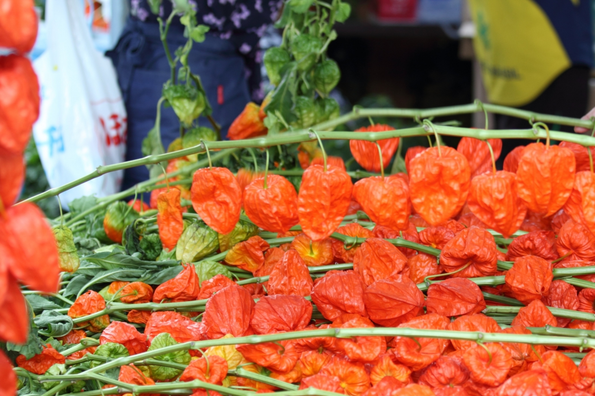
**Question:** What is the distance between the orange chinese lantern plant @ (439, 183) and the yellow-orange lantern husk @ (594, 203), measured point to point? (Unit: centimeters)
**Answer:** About 13.0 cm, straight-line.

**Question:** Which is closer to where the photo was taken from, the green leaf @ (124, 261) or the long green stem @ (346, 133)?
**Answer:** It looks like the long green stem is nearer.

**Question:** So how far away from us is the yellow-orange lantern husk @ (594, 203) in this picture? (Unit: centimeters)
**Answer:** Roughly 76.7 cm from the viewpoint.

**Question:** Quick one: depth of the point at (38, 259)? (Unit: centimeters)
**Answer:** 58.5 cm from the camera.

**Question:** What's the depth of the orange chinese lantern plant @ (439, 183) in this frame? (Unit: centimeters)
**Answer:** Somewhere near 77.6 cm.

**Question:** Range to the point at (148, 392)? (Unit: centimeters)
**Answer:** Approximately 73.9 cm.

